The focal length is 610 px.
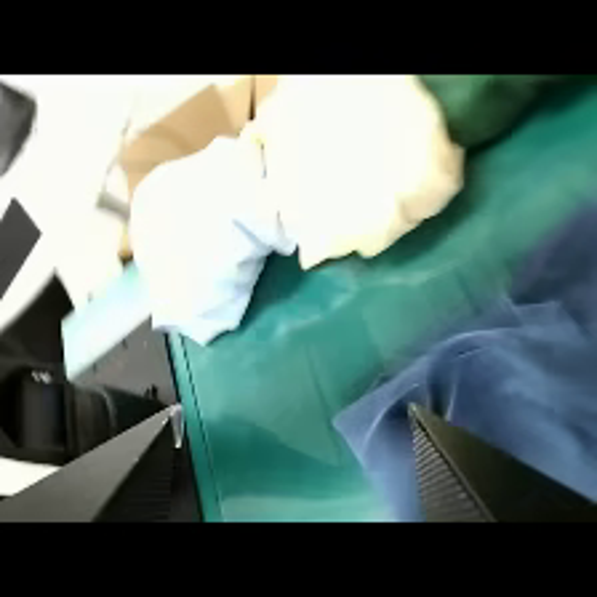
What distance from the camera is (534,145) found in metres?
0.394

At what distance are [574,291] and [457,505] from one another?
0.266 m

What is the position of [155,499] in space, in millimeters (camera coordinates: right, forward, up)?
(-25, 148, -41)

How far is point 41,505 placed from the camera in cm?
11.0

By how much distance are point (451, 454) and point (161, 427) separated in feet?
0.225

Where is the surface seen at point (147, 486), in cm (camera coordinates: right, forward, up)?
(-2.6, 14.3, -3.6)

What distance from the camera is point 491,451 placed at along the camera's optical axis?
5.14 inches

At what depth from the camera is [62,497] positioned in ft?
0.371

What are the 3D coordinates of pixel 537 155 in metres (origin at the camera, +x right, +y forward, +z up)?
(0.177, 0.391, 0.112)

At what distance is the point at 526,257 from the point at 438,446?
27.9 cm

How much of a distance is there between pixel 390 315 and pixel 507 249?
8.9 cm

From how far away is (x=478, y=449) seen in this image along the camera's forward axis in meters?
0.132

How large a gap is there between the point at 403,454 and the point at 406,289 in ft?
0.391

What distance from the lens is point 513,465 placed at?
12.3 cm

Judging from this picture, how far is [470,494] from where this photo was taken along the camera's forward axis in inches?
4.74

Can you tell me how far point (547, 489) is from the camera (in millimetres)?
112

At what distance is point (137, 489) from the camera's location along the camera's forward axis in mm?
135
